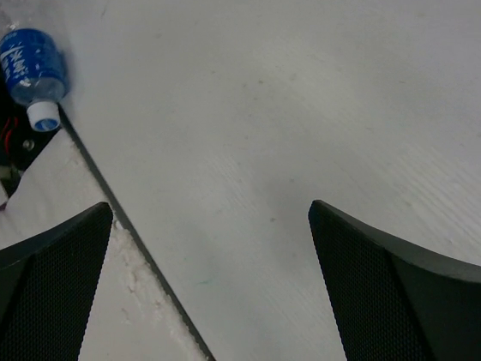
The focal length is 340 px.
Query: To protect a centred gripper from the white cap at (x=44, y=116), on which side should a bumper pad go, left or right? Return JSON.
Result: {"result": "left"}
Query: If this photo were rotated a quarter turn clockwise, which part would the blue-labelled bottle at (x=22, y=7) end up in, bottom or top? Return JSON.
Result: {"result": "top"}
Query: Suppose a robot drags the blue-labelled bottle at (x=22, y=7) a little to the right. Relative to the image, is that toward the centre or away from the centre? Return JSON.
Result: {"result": "toward the centre"}
